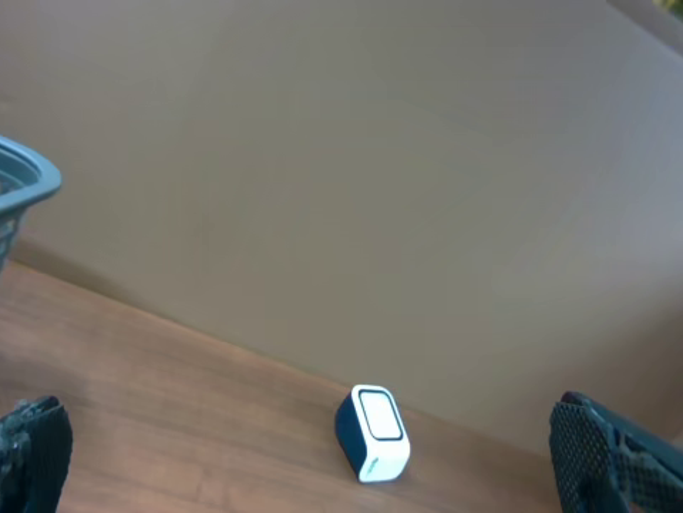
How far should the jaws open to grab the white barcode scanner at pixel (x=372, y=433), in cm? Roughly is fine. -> Maybe 10 centimeters.
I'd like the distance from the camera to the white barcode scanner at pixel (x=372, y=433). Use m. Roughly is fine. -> Close to 0.68 meters.
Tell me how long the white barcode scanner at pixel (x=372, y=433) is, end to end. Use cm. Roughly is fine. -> Looks like 14 centimeters.
